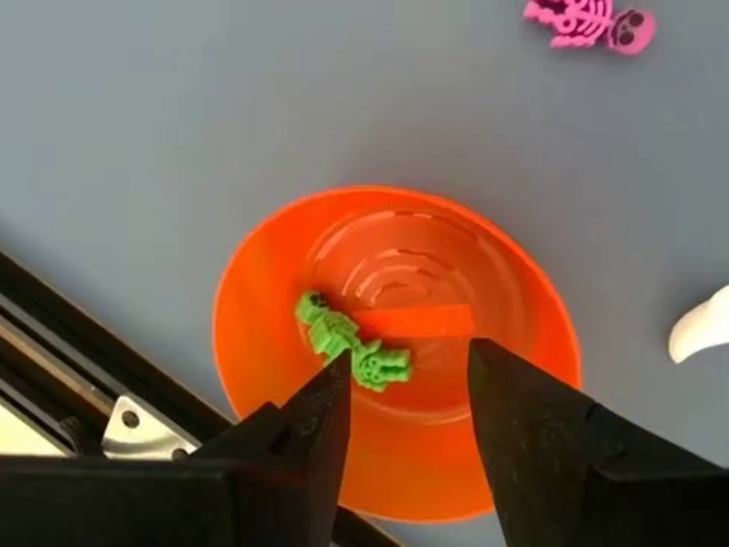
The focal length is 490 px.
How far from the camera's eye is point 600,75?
151mm

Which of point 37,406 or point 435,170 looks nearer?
point 435,170

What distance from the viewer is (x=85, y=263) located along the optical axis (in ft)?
0.754

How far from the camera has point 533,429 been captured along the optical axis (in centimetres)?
7.1

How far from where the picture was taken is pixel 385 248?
0.185 m

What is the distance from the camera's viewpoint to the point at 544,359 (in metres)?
0.163

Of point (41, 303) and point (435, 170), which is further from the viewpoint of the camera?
point (41, 303)

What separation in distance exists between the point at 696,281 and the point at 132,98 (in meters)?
0.217

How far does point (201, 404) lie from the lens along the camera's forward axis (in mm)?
235

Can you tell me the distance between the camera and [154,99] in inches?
7.56

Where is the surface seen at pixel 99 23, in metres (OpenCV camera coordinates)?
(-0.103, -0.097, 0.187)

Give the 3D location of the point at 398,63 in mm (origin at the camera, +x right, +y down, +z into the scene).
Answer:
(11, -70, 165)

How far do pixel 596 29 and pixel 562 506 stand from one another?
0.130 m

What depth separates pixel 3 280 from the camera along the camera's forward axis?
23.7cm

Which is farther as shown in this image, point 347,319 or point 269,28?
point 347,319

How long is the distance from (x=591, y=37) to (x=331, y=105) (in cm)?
8.4

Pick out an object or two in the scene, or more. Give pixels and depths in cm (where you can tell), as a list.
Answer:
- orange bowl [529, 328]: 17.5 cm
- green trinket [351, 348]

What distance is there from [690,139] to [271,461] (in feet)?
0.515
